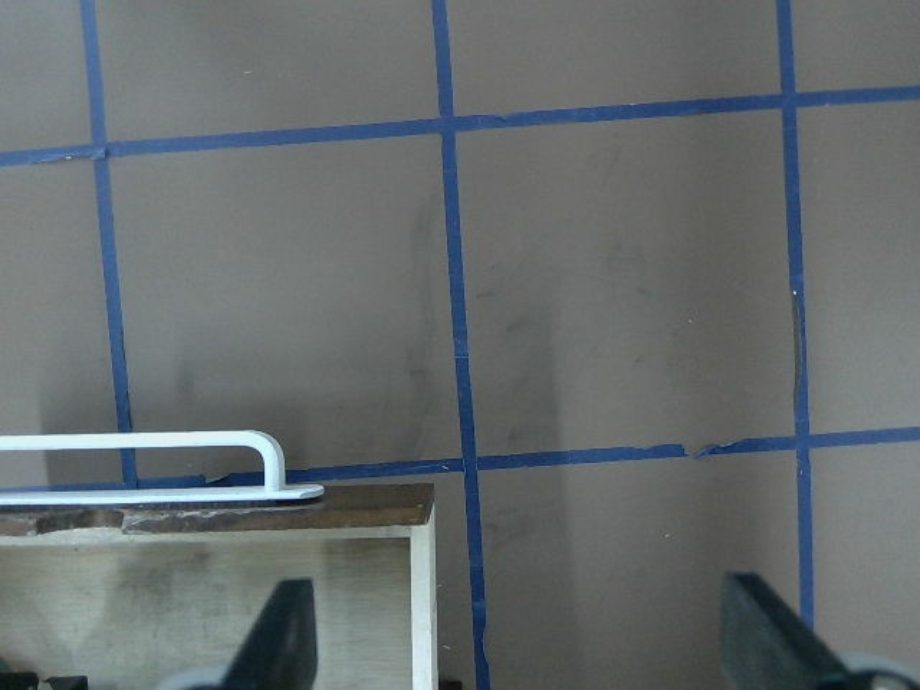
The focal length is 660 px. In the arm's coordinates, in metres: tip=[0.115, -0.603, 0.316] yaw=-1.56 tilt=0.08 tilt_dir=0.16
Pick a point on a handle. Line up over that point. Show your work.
Handle: pixel (260, 442)
Spot straight below the gripper: (487, 421)
Error right in the picture ≈ -0.117 m
Error up in the picture ≈ 0.010 m, after correcting for the viewing angle (in raw pixels, the point is below the landing spot)
Picture right, in the arm's axes = (cos(yaw), sin(yaw)) = (cos(-1.56), sin(-1.56)) = (0.011, -1.000)
Picture up, in the arm's axes = (-sin(yaw), cos(yaw)) = (1.000, 0.011)
Move = error right × picture right + error up × picture up = -0.117 × (0.011, -1.000) + 0.010 × (1.000, 0.011) = (0.009, 0.117) m
Goal = tip + move = (0.115, -0.603) + (0.009, 0.117) = (0.124, -0.486) m
Distance to move = √(0.009² + 0.117²) = 0.117 m
Lined up already (within 0.02 m)? 0.117 ≥ 0.02, so no
